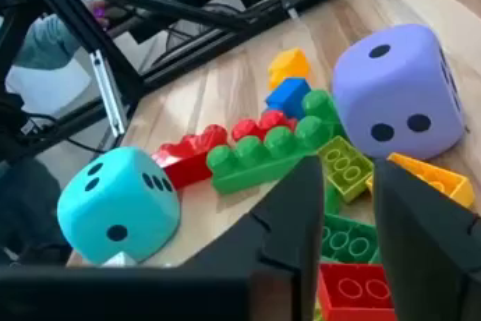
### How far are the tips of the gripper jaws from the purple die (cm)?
21.0 cm

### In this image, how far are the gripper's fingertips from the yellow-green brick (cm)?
23.6 cm

